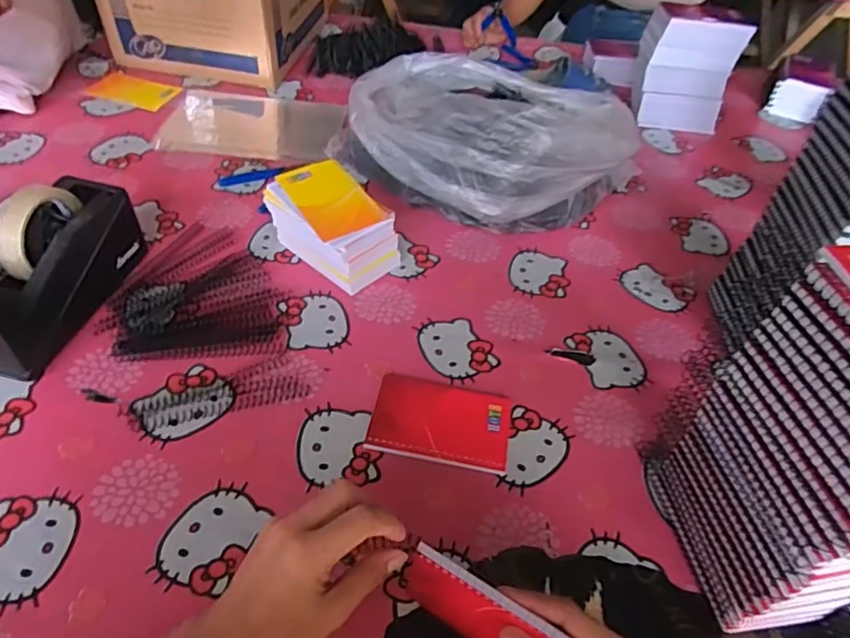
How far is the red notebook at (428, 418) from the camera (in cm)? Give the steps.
Opposite edges: (373, 409), (510, 436)
Actual size ~ 13.3 cm
Size in pixels = sqrt((510 - 373)**2 + (436 - 409)**2) = 140 px
Focal length ~ 580 px
Distance = focal length * actual size / size in pixels = 580 * 13.3 / 140 = 55.1 cm
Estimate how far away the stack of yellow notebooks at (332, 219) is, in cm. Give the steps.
Opposite edges: (278, 175), (387, 274)
Actual size ~ 17.0 cm
Size in pixels = sqrt((387 - 278)**2 + (274 - 175)**2) = 147 px
Distance = focal length * actual size / size in pixels = 580 * 17.0 / 147 = 67.1 cm
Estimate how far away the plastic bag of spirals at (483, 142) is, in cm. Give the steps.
Opposite edges: (347, 102), (634, 173)
Actual size ~ 41.1 cm
Size in pixels = sqrt((634 - 347)**2 + (173 - 102)**2) = 296 px
Distance = focal length * actual size / size in pixels = 580 * 41.1 / 296 = 80.5 cm
